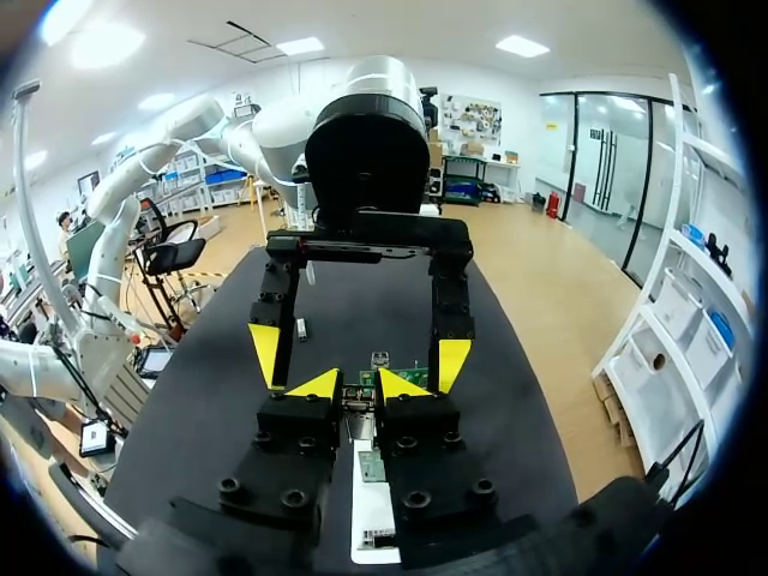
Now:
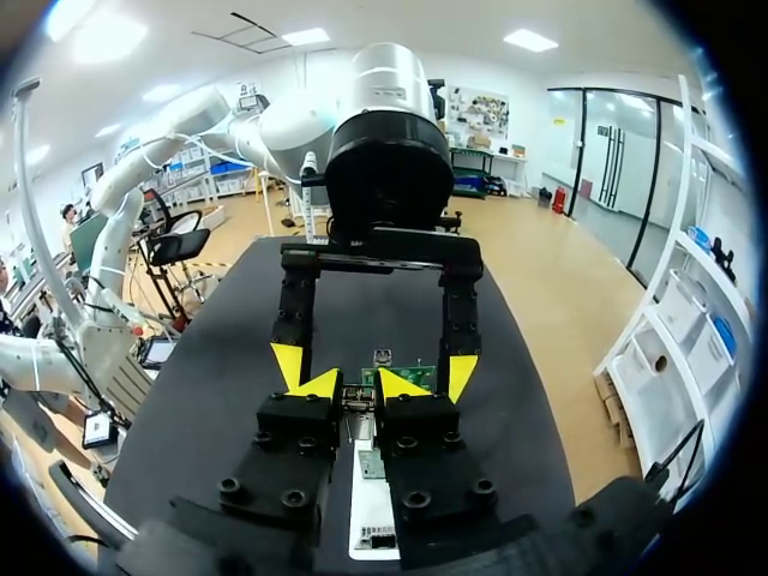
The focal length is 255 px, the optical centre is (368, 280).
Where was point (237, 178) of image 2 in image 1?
[231, 187]
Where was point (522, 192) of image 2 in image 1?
[516, 198]
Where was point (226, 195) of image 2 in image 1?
[221, 204]
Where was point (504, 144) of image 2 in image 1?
[497, 151]
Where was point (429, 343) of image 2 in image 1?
[425, 347]
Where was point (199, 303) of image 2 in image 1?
[195, 312]
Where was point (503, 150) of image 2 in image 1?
[496, 157]
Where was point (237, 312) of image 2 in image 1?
[233, 319]
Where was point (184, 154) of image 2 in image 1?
[179, 163]
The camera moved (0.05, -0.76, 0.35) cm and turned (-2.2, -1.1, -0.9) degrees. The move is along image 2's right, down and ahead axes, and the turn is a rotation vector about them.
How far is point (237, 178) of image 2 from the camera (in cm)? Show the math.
Same point in image 1: (231, 187)
Lens distortion: too large to triangulate
Depth by eye ≈ 372.3 cm
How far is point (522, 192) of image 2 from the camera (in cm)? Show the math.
Same point in image 1: (516, 198)
Lens distortion: too large to triangulate
Depth by eye ≈ 349.7 cm
